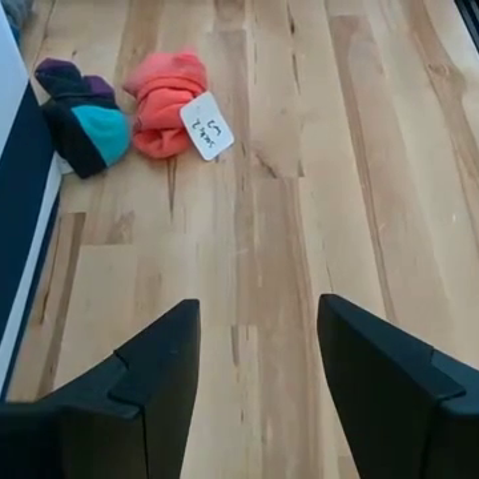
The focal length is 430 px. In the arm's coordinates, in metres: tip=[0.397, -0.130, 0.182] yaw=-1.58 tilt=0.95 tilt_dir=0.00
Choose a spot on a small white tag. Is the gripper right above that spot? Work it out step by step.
Small white tag: pixel (206, 129)
Where the gripper would land: (249, 444)
Offset right in the picture ≈ -0.028 m
Offset up in the picture ≈ 0.241 m
Picture right, in the arm's axes = (cos(yaw), sin(yaw)) = (cos(-1.58), sin(-1.58)) = (-0.009, -1.000)
Picture up, in the arm's axes = (-sin(yaw), cos(yaw)) = (1.000, -0.009)
Move = offset right × picture right + offset up × picture up = -0.028 × (-0.009, -1.000) + 0.241 × (1.000, -0.009) = (0.241, 0.026) m
Target = tip + move = (0.397, -0.130) + (0.241, 0.026) = (0.638, -0.104) m
Length of the move = √(0.241² + 0.026²) = 0.242 m
Lined up (within 0.02 m)? 0.242 ≥ 0.02, so no
